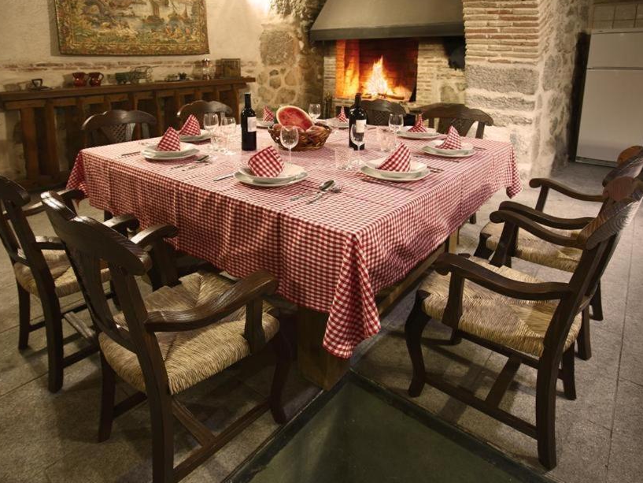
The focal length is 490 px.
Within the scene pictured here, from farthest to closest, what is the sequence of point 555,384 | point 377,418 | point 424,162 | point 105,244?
point 424,162 → point 377,418 → point 555,384 → point 105,244

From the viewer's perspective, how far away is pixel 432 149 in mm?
2295

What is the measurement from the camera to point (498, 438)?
1650mm

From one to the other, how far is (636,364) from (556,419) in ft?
1.89

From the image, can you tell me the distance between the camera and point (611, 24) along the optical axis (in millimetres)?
5660

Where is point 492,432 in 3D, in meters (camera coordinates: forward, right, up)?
(1.67, 0.59, -0.66)

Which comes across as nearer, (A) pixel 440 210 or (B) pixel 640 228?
(A) pixel 440 210

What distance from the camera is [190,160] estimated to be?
7.13ft

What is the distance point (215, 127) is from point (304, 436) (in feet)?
4.63

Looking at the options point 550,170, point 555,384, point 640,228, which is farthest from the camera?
point 550,170

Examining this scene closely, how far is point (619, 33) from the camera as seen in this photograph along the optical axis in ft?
16.7

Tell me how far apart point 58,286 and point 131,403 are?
0.52 meters

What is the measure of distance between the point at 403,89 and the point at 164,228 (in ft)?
17.1

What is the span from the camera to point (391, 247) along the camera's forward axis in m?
1.53

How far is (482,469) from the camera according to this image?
156cm

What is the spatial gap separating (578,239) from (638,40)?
477 cm

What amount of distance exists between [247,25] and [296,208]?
494 cm

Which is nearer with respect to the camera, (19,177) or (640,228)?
(640,228)

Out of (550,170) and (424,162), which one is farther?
(550,170)

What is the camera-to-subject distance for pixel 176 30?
5018 millimetres

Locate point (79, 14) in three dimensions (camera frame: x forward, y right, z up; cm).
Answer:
(428, -212, 199)

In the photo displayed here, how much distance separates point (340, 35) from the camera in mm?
6079

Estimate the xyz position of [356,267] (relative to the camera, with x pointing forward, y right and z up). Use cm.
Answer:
(137, 10, -7)
